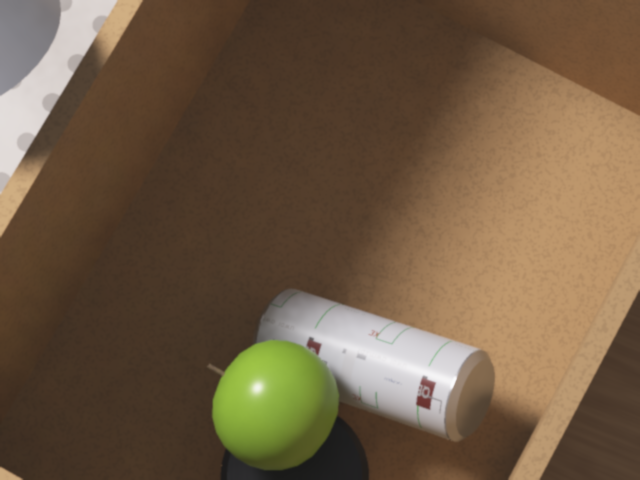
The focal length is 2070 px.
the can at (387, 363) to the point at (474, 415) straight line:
0.06 meters
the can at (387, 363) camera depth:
1.14 meters
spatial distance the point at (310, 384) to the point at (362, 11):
0.27 meters
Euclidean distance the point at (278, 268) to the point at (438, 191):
0.11 meters
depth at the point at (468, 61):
1.27 meters
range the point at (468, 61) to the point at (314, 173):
0.12 meters
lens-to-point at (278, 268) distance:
1.24 meters
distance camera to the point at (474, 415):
1.15 meters
